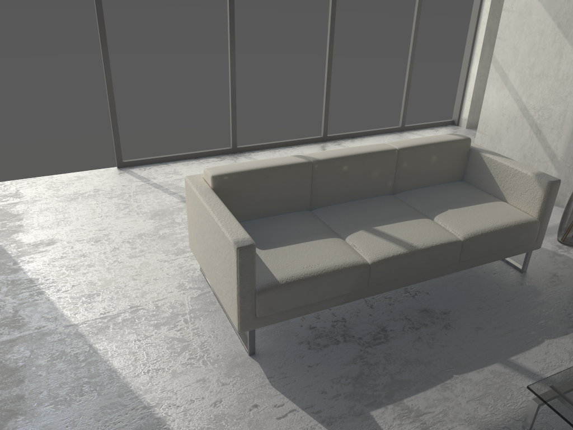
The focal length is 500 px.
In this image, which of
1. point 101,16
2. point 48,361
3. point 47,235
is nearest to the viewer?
point 48,361

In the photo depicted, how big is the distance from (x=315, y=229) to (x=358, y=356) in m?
0.67

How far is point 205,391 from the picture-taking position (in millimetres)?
2072

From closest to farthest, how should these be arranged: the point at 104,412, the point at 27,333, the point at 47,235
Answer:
the point at 104,412, the point at 27,333, the point at 47,235

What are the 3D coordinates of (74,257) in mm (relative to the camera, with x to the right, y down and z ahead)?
(-1264, 255, 2954)

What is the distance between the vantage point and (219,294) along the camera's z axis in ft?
7.73

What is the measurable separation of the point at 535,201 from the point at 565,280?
0.53 meters

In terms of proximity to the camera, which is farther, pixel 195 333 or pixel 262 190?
pixel 262 190

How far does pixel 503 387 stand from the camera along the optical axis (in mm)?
2139

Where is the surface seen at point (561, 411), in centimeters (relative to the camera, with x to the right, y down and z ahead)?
(99, 71, 179)

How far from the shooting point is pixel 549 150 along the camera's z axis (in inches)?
149

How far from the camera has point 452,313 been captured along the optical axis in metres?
2.58

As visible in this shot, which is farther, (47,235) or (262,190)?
(47,235)

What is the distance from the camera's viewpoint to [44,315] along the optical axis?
2.48m

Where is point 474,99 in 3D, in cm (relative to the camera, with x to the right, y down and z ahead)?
(204, -125, 540)

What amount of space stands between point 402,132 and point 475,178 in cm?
228

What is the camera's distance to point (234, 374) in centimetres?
216

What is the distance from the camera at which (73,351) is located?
226 centimetres

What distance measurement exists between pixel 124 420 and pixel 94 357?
16.1 inches

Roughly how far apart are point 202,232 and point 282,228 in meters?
0.41

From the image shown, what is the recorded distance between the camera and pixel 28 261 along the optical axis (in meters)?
2.91

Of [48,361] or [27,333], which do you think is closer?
[48,361]

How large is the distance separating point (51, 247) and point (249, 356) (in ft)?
5.15
